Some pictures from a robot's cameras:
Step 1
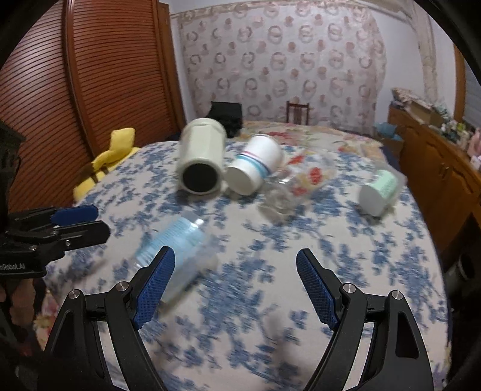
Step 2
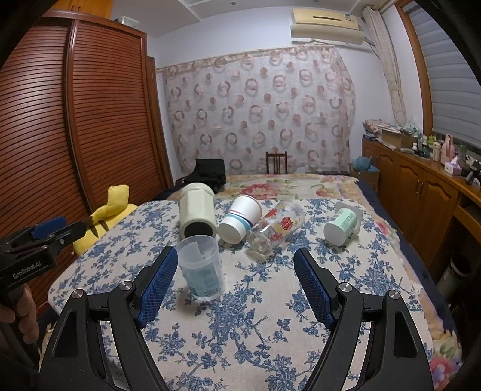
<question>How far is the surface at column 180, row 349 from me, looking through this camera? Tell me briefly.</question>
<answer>About 15.9 centimeters from the camera.</answer>
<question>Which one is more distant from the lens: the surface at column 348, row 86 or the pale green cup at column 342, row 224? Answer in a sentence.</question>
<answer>The surface at column 348, row 86 is more distant.</answer>
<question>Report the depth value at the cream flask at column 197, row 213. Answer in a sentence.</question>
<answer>It's 33.1 centimeters away.</answer>
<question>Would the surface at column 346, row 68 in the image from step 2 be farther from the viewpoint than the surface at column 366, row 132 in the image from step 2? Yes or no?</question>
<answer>no</answer>
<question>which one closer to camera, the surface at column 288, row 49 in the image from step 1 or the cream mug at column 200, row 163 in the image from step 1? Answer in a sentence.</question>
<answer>The cream mug at column 200, row 163 in the image from step 1 is closer to the camera.</answer>
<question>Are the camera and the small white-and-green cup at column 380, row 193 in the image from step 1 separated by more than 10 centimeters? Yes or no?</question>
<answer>yes</answer>
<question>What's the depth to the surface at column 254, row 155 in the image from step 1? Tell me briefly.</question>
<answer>Approximately 25.7 centimeters.</answer>
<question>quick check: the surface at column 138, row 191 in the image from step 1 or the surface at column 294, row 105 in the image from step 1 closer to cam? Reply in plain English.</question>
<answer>Going with the surface at column 138, row 191 in the image from step 1.</answer>
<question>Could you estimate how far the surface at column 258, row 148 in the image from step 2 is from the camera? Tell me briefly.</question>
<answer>Around 210.6 centimeters.</answer>
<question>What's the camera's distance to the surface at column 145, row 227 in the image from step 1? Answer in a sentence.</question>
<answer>It's roughly 24.1 centimeters from the lens.</answer>
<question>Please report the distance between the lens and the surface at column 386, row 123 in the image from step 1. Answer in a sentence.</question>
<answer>It's 129.9 centimeters away.</answer>
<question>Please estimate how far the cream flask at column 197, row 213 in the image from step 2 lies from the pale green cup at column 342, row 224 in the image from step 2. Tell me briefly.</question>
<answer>Around 26.1 centimeters.</answer>
